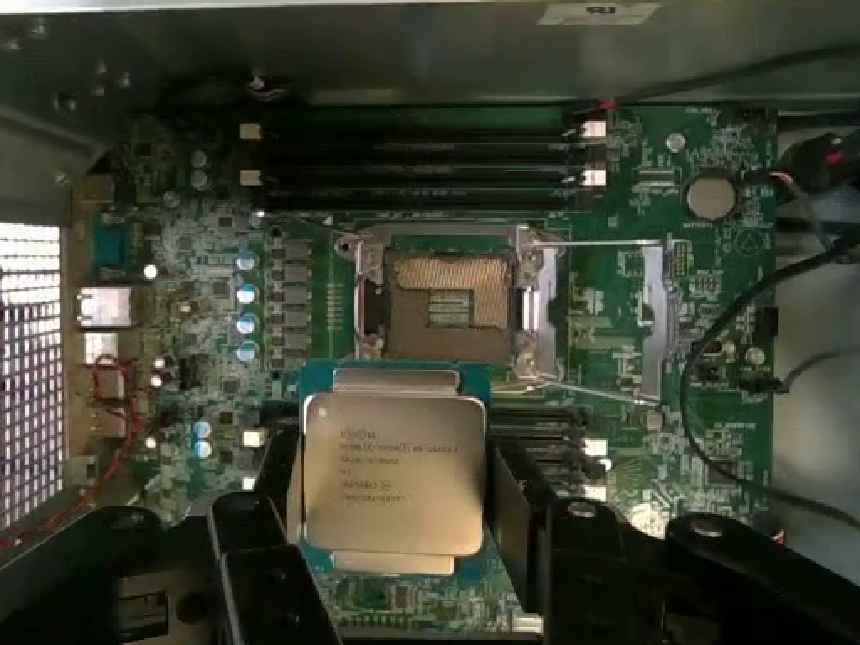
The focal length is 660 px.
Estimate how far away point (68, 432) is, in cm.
27.8
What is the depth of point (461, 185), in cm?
29.6
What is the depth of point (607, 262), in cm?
29.4
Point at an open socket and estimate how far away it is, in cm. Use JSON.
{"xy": [450, 303], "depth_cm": 29.5}
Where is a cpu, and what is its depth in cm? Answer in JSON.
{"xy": [390, 477], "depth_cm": 14.2}
